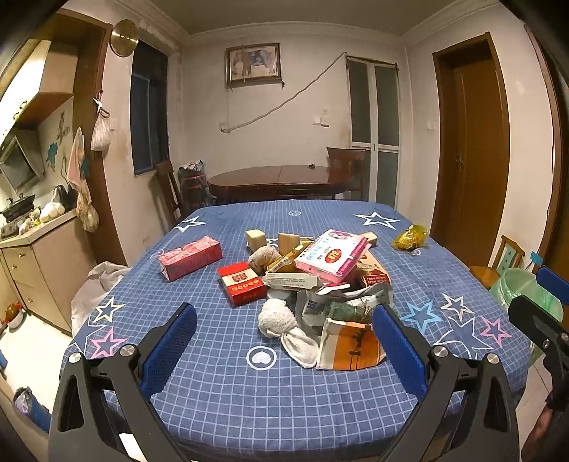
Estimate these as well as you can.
Can you tell how far the pink flat packet near (330,253) is from the camera?
=> I'd say 310 mm.
What's the distance from my viewpoint to the white bag near (99,284)?
=> Somewhere near 1048 mm.
Does the yellow wrapper near (408,238) appear deeper in the image than the red box near (241,282)? (Y/N)
=> Y
Would the pink carton near (190,253) be more than 300 mm from the camera in this shot? (Y/N)
=> Y
